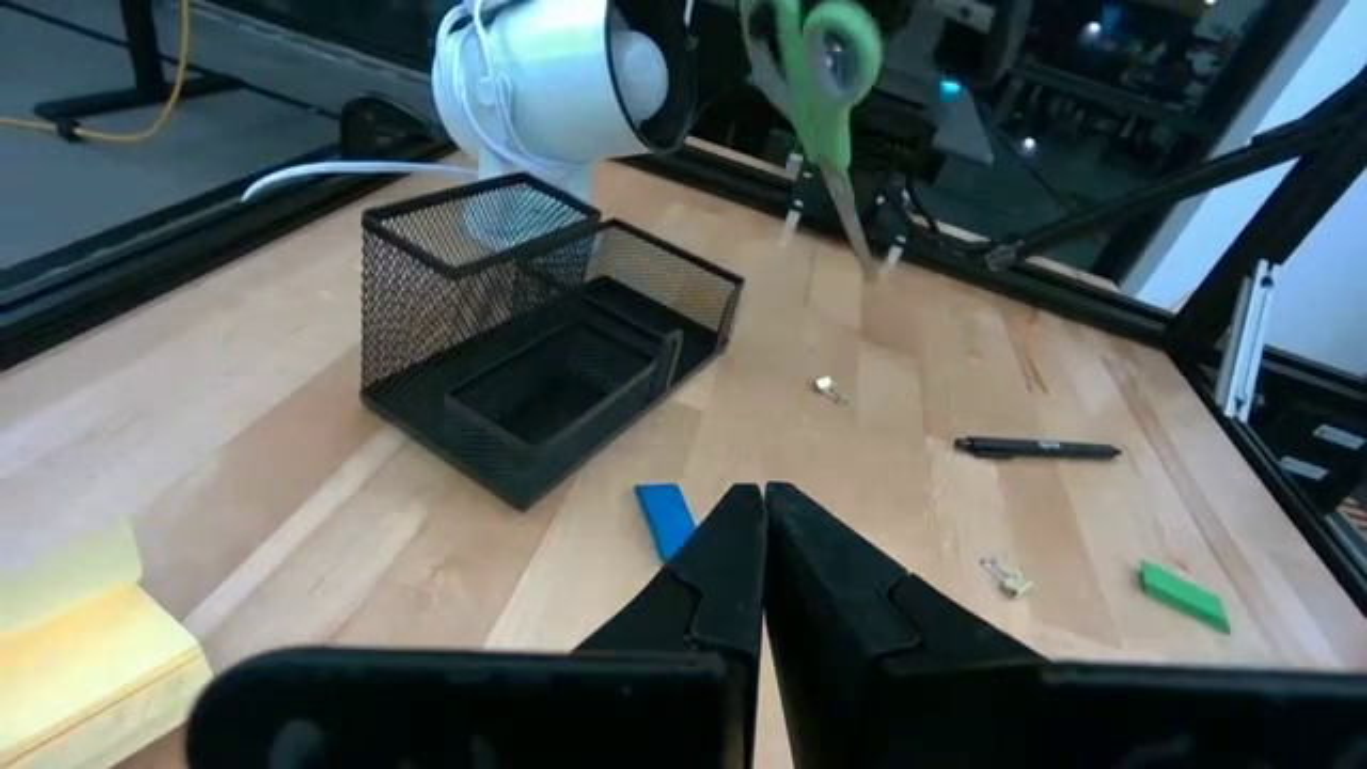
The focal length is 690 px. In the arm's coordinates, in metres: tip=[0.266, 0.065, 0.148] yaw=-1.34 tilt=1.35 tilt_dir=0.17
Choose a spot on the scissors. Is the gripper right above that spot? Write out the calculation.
Scissors: pixel (827, 97)
Spot straight below the gripper: below the picture
Offset right in the picture ~ 0.048 m
Offset up in the picture ~ 0.265 m
Picture right, in the arm's axes = (cos(yaw), sin(yaw)) = (cos(-1.34), sin(-1.34)) = (0.229, -0.973)
Picture up, in the arm's axes = (-sin(yaw), cos(yaw)) = (0.973, 0.229)
Move = offset right * picture right + offset up * picture up = 0.048 * (0.229, -0.973) + 0.265 * (0.973, 0.229) = (0.269, 0.014) m
Target = tip + move = (0.266, 0.065) + (0.269, 0.014) = (0.535, 0.079) m
Length of the move = sqrt(0.269**2 + 0.014**2) = 0.269 m
Lined up (within 0.02 m)? 0.269 >= 0.02, so no
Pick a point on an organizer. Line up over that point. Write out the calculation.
Organizer: pixel (537, 353)
Spot straight below the gripper: below the picture
Offset right in the picture ~ -0.059 m
Offset up in the picture ~ 0.234 m
Picture right, in the arm's axes = (cos(yaw), sin(yaw)) = (cos(-1.34), sin(-1.34)) = (0.229, -0.973)
Picture up, in the arm's axes = (-sin(yaw), cos(yaw)) = (0.973, 0.229)
Move = offset right * picture right + offset up * picture up = -0.059 * (0.229, -0.973) + 0.234 * (0.973, 0.229) = (0.214, 0.111) m
Target = tip + move = (0.266, 0.065) + (0.214, 0.111) = (0.480, 0.176) m
Length of the move = sqrt(0.214**2 + 0.111**2) = 0.241 m
Lined up before the move (within 0.02 m)? 0.241 >= 0.02, so no
